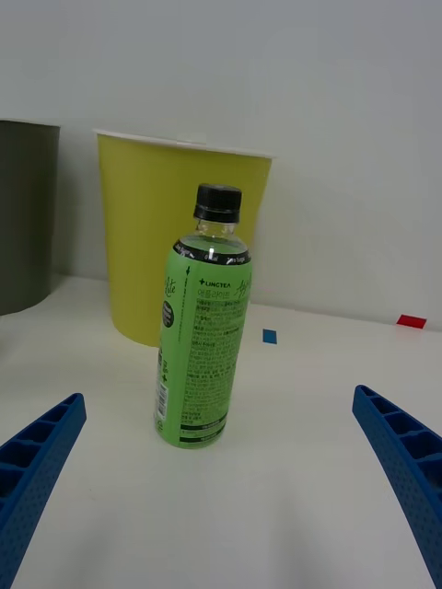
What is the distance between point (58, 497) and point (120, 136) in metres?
0.300

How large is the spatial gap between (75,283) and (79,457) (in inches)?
13.69

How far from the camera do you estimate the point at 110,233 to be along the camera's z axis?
15.86 inches

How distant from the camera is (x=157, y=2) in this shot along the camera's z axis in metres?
0.437

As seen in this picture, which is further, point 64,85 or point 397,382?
point 64,85

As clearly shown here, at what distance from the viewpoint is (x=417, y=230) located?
1.754 ft

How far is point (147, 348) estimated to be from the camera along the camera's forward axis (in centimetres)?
43.0

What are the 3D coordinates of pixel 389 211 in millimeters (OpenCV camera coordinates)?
(248, -123, 525)

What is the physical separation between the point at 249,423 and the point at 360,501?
0.356 ft

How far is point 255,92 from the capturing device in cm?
47.2

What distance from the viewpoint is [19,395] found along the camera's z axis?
1.076 feet

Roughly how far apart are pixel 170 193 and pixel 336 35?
12.16 inches

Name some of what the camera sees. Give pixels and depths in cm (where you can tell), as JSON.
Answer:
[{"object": "gray bin", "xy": [22, 216], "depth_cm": 42.2}, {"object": "bright green bottle", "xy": [202, 333], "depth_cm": 25.2}, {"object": "light green bin", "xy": [176, 235]}]

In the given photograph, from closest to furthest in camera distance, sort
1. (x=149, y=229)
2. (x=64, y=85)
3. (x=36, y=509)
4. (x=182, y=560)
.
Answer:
1. (x=36, y=509)
2. (x=182, y=560)
3. (x=149, y=229)
4. (x=64, y=85)

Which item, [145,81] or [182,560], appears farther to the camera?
[145,81]

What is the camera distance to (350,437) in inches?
13.27

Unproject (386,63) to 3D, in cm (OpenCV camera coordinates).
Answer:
(21.0, -29.2, 45.1)

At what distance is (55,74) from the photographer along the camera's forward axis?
1.558 feet
